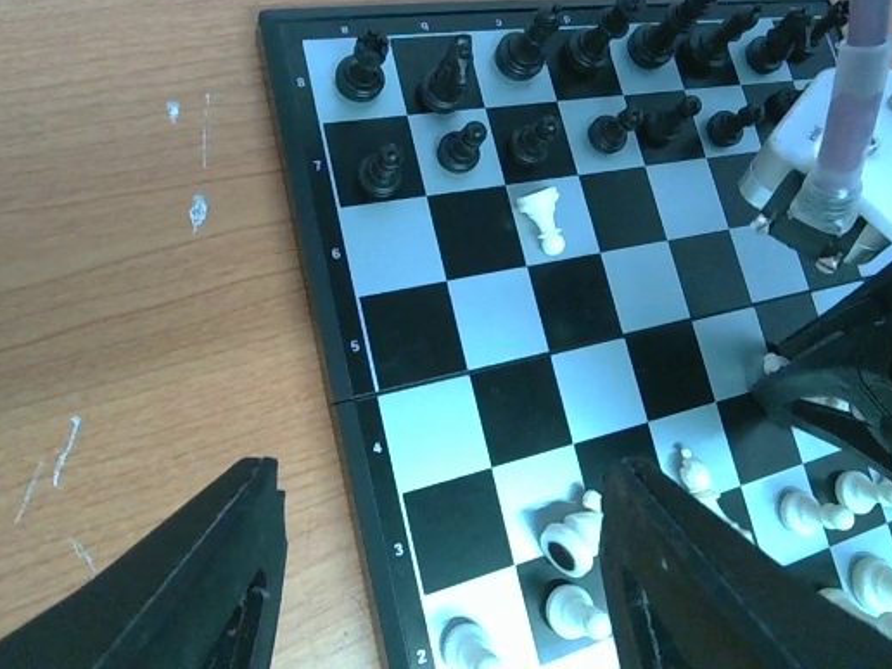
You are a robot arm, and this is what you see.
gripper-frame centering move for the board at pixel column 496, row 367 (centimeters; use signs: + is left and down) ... -2, 6
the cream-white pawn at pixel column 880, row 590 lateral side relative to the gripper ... right
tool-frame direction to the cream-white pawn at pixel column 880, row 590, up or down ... down
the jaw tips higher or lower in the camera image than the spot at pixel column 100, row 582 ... higher
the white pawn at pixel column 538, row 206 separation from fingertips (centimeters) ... 16
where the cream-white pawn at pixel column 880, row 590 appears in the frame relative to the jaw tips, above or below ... below
